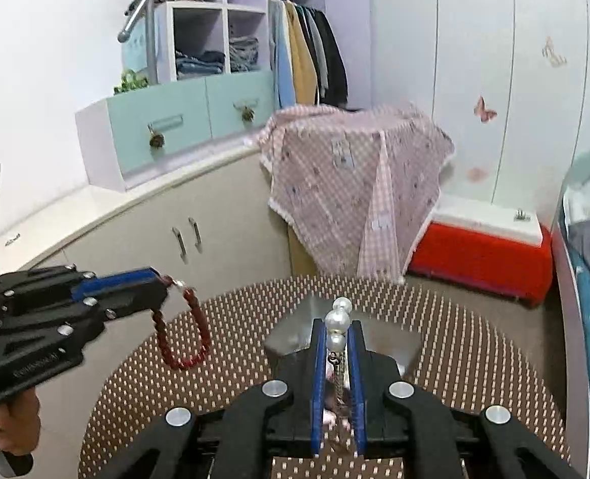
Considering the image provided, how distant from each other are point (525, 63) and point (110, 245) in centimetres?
180.8

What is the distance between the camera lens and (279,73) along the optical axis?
3.920 feet

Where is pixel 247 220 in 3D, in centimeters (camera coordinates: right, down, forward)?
(-18.2, -7.3, 117.9)

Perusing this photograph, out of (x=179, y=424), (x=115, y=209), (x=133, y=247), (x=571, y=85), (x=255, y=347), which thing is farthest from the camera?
(x=571, y=85)

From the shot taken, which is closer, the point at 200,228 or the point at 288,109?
the point at 200,228

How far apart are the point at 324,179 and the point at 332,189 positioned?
4.9 cm

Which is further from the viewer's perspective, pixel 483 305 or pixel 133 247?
pixel 483 305

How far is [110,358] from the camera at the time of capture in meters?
0.76

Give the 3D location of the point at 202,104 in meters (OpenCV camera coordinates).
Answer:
(-0.330, -0.466, 0.983)

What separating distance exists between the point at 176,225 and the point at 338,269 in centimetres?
64.0

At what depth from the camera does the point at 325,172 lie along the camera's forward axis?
3.638 feet

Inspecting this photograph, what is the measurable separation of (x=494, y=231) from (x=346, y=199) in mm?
743

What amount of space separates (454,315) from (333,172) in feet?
2.57

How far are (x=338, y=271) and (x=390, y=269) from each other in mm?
242

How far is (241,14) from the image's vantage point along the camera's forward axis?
1024 mm

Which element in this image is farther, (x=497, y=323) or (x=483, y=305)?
(x=483, y=305)

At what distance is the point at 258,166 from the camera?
1163mm

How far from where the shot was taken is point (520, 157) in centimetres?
123.8

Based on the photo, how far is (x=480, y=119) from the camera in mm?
1289

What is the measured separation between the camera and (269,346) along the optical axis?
303 millimetres

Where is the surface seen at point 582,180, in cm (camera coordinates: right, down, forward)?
(139.6, -32.0, 102.9)

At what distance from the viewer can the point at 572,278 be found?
0.81 metres

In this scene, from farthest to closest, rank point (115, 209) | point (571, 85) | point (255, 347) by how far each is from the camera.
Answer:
1. point (571, 85)
2. point (115, 209)
3. point (255, 347)
